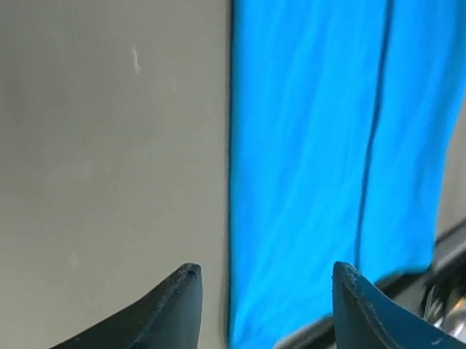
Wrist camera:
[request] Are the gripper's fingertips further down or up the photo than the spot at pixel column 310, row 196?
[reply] Down.
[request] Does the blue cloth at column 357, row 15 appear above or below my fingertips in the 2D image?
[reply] Above.
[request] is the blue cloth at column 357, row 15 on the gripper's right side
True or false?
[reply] True.
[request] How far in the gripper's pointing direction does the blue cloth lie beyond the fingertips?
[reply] 0.183 m.
